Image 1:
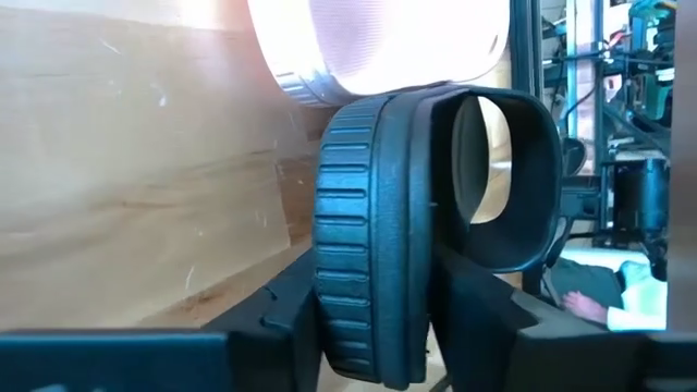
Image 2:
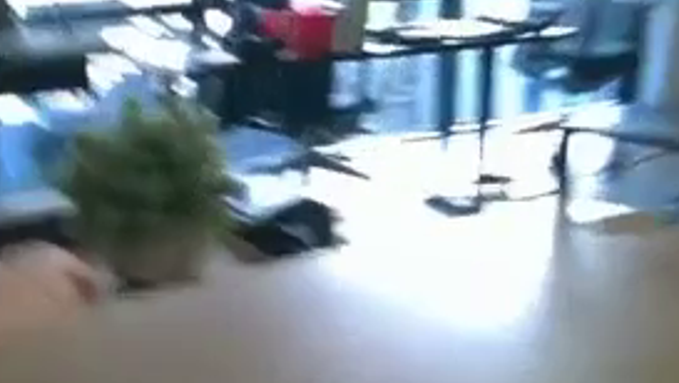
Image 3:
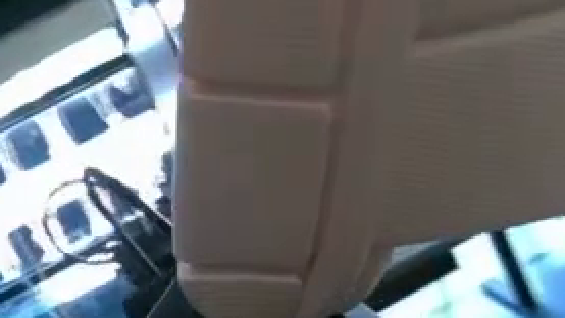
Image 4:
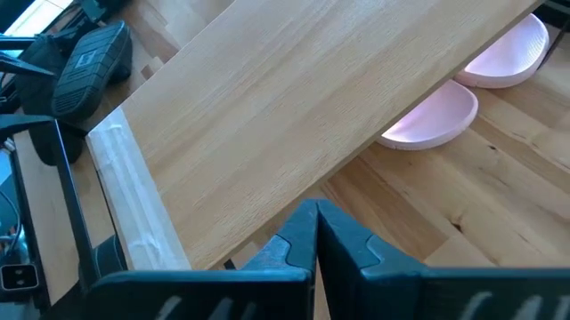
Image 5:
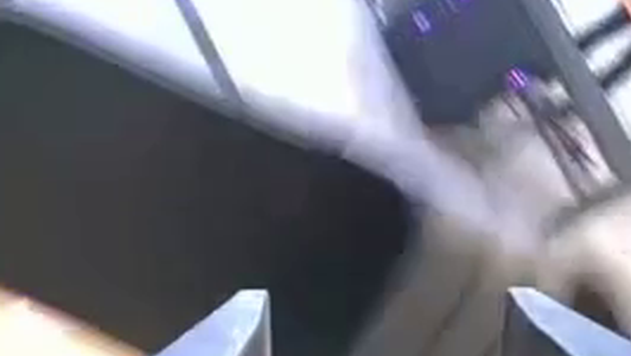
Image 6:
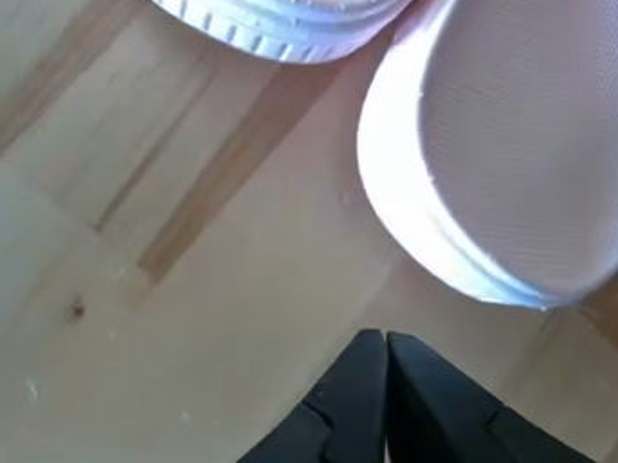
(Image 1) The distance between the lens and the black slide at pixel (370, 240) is 3.1 in.
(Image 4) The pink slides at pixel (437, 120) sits 11.8 in from the camera.
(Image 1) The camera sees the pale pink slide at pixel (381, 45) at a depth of 6.6 in.
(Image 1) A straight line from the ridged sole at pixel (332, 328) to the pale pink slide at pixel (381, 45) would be 5.4 in long.
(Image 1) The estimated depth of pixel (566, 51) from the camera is 49.1 in.
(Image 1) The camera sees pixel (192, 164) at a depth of 4.9 in.
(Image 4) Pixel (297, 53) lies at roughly 9.1 in from the camera.
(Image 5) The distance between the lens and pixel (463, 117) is 128.8 in.
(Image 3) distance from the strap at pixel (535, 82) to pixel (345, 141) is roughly 1.0 in
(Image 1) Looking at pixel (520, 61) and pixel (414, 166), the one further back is pixel (520, 61).
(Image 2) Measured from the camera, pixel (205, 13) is 139.4 in away.
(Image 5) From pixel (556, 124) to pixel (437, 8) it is 29.0 in.
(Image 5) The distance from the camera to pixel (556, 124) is 133.9 in.
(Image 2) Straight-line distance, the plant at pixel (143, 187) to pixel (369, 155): 129.4 in.
